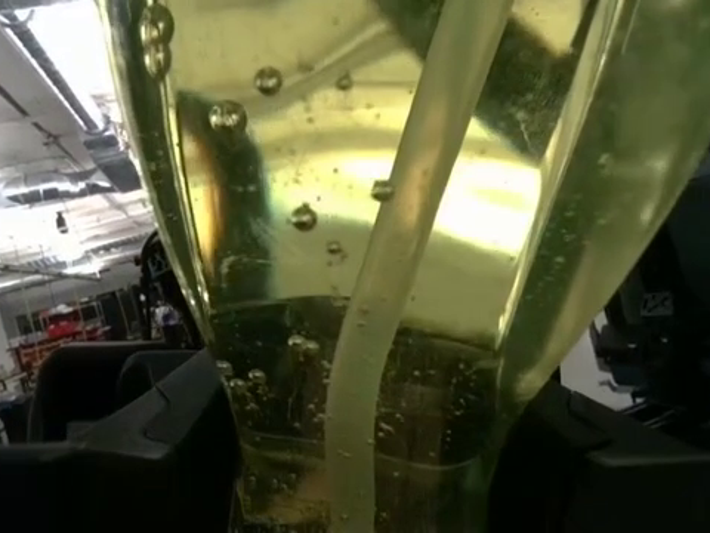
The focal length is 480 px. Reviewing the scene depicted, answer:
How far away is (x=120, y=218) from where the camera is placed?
448.2cm

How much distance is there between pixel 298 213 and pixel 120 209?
16.391ft

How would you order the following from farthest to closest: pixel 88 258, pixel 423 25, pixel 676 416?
pixel 88 258 > pixel 676 416 > pixel 423 25

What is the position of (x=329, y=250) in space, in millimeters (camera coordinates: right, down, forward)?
(-3, -2, 62)

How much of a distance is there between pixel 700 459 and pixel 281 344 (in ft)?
0.15

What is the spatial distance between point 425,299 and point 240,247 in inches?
0.99

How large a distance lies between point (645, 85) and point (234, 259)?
52 millimetres

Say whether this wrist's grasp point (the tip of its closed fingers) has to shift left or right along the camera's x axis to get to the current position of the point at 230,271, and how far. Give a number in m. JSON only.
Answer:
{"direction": "left", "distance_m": 0.017}

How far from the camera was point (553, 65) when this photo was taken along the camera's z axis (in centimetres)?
5.4

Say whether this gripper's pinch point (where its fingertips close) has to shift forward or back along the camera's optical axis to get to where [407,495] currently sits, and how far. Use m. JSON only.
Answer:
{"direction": "back", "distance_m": 0.038}

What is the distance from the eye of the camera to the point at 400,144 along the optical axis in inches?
2.26

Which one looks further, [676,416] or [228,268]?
[676,416]

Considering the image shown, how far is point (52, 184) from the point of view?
388.6 centimetres

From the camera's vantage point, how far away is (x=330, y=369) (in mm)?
67

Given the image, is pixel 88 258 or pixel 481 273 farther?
pixel 88 258

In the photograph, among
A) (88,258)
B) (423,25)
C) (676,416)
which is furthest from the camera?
(88,258)

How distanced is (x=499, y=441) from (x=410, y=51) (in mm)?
54

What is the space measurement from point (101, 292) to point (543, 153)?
5080mm

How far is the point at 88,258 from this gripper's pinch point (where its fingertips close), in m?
5.03

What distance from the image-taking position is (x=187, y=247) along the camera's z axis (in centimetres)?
6.3

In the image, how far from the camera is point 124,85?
2.18 inches

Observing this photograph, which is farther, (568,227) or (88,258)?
(88,258)

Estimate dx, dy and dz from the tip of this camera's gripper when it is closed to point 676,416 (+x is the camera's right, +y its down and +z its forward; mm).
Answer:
(460, 196, 614)

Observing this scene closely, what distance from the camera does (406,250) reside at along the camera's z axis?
0.201ft

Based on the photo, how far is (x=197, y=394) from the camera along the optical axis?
69 millimetres

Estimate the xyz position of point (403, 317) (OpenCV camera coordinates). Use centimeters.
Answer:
(0.6, 0.7, 6.4)

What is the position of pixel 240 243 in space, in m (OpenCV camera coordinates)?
(-0.015, -0.003, 0.063)
